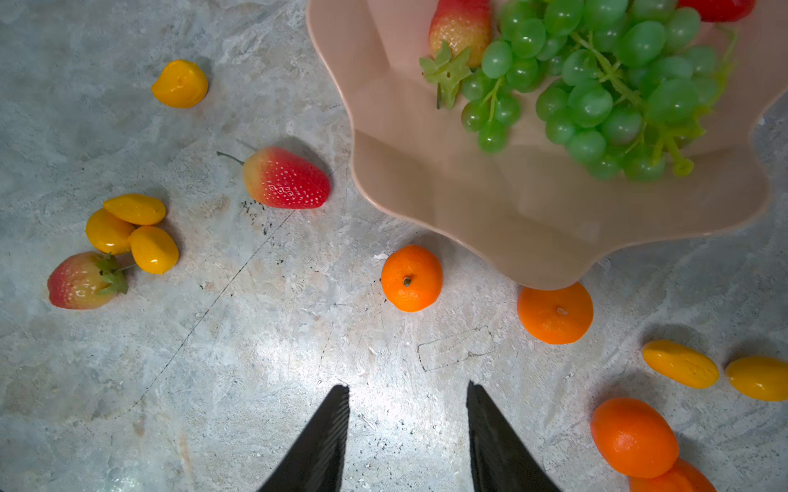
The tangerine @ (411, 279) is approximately 41 mm in width.
